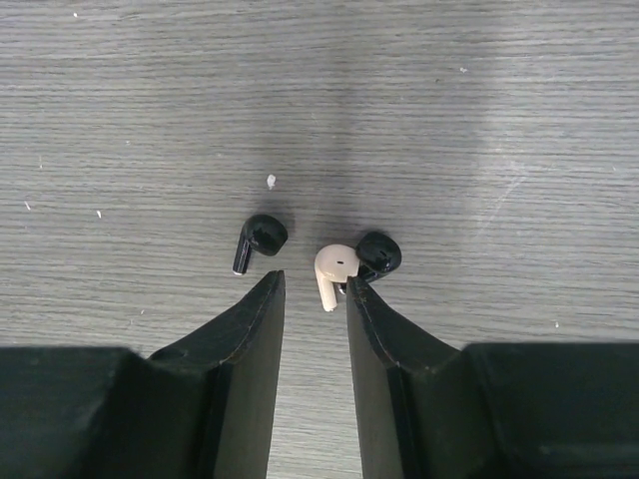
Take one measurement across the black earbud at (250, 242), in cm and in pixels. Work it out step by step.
Real span: about 1.4 cm
Opposite edges: (240, 235), (268, 256)
Span in pixels = sqrt((268 - 240)^2 + (256 - 235)^2) = 35 px
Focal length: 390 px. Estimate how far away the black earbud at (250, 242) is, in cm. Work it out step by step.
Distance from the camera = focal length * real span / span in pixels = 390 * 1.4 / 35 = 15.6 cm
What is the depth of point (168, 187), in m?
0.163
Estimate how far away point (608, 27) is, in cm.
12.7
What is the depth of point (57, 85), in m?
0.154
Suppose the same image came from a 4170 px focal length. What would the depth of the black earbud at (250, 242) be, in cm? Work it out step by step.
Distance from the camera = focal length * real span / span in pixels = 4170 * 1.4 / 35 = 166.8 cm
